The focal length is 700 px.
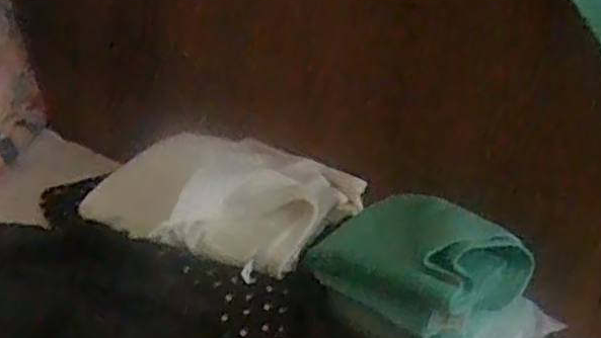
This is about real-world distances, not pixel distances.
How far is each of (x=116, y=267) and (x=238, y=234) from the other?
0.110 metres

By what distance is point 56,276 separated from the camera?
586 millimetres

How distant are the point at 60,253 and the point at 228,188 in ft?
0.528

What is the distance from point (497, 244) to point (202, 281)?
0.254m

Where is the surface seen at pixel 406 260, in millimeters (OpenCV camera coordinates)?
(85, 73, 559)

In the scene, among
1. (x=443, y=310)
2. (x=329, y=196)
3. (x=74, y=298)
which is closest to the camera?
(x=443, y=310)

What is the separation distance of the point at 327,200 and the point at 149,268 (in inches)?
8.49

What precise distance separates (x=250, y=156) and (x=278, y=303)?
20.0 cm

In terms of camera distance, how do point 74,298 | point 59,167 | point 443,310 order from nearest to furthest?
point 443,310, point 74,298, point 59,167

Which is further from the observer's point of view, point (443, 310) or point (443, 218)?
point (443, 218)

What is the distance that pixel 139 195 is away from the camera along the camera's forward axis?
694 mm

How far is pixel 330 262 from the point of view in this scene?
593 millimetres

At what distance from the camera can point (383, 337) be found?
0.560 m

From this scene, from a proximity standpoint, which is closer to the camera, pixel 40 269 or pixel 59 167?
pixel 40 269

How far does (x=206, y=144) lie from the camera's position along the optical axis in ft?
2.522

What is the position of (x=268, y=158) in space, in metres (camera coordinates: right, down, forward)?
(-0.035, -0.011, 0.754)

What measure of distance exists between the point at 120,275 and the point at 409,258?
247 millimetres

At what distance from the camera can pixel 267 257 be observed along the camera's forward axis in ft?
2.034

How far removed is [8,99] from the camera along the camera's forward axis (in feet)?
3.130

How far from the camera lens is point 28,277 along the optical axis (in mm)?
580

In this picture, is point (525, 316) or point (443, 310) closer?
point (443, 310)

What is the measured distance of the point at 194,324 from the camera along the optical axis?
23.30 inches

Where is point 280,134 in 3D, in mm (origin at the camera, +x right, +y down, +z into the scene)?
(-25, -43, 859)
